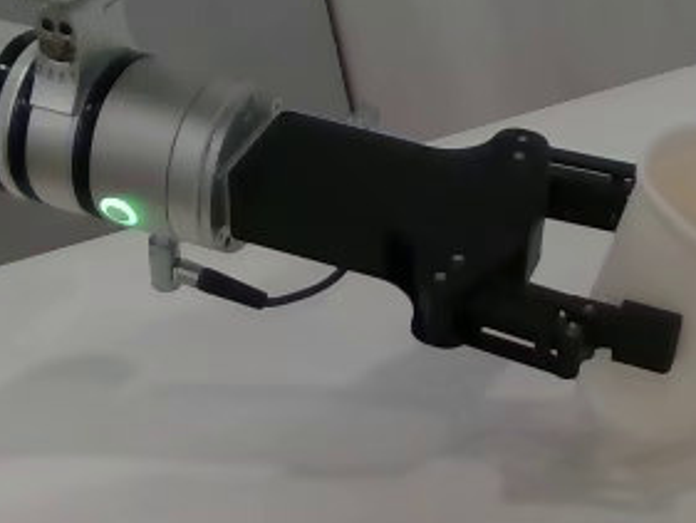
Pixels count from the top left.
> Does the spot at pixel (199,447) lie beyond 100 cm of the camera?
Nope.
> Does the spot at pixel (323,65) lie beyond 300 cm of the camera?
Nope.
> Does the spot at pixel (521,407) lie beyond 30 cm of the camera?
Yep.
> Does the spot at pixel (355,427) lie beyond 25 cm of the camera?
Yep.
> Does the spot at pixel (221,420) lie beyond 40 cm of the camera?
Yep.
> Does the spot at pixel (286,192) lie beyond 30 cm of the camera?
Yep.
